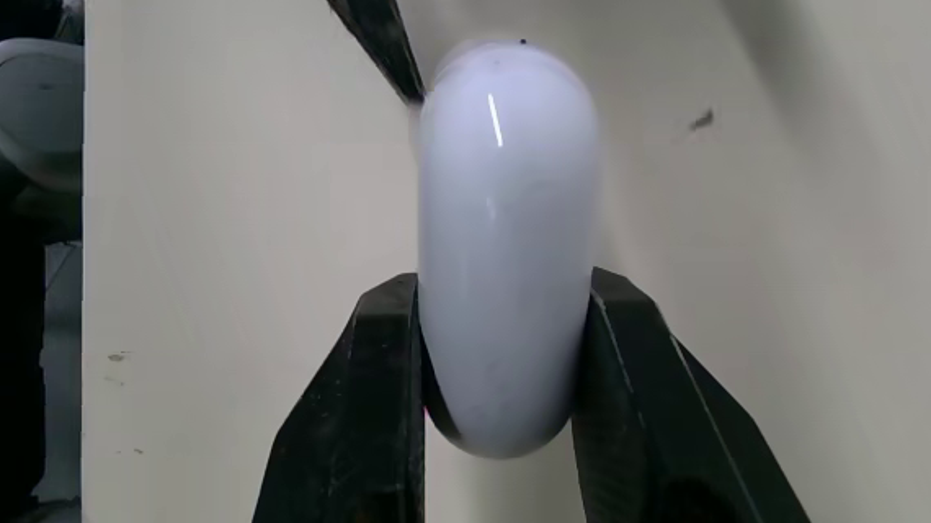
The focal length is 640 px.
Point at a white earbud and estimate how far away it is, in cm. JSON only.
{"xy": [508, 120], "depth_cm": 6.7}
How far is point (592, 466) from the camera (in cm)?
7.2
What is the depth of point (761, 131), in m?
0.156
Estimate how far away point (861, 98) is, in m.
0.155
